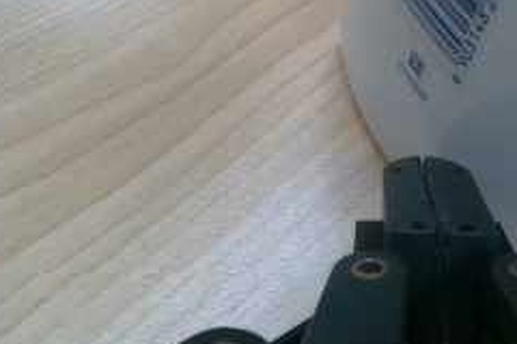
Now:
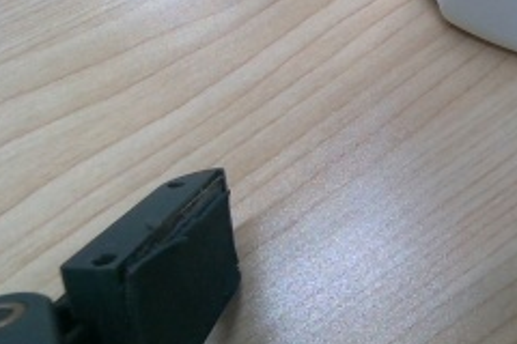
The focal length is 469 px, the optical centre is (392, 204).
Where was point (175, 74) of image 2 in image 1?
[118, 144]
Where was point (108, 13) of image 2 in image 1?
[38, 78]
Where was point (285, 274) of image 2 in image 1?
out of view
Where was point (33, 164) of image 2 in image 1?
out of view
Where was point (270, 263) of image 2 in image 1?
hidden
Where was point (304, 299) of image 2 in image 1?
out of view
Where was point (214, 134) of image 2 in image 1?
[165, 208]
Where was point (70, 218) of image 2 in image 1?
[18, 306]
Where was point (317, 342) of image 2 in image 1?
out of view
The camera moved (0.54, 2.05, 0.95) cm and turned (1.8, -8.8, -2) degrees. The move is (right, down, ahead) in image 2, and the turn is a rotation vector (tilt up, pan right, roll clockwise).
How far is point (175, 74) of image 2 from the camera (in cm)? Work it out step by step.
In image 1: (118, 144)
Lens distortion: small
With the camera's turn undone = (118, 144) rotated by (-1.8, 8.8, 2) degrees = (210, 155)
Parallax in y = 155 - 74 = 81 px
Pixels from centre = 155 - 204 = -49 px
Depth = (focal length * move down - pixels from centre * move ahead) / parallax = (469 * 2.05 - (-49) * 0.95) / 81 = (961.45 - (-46.55)) / 81 = 1008 / 81 = 12.4 cm
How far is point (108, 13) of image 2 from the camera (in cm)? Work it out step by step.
In image 1: (38, 78)
Lens distortion: small
With the camera's turn undone = (38, 78) rotated by (-1.8, 8.8, 2) degrees = (146, 95)
Parallax in y = 95 - 13 = 82 px
Pixels from centre = 95 - 204 = -109 px
Depth = (focal length * move down - pixels from centre * move ahead) / parallax = (469 * 2.05 - (-109) * 0.95) / 82 = (961.45 - (-103.55)) / 82 = 1065 / 82 = 13.0 cm
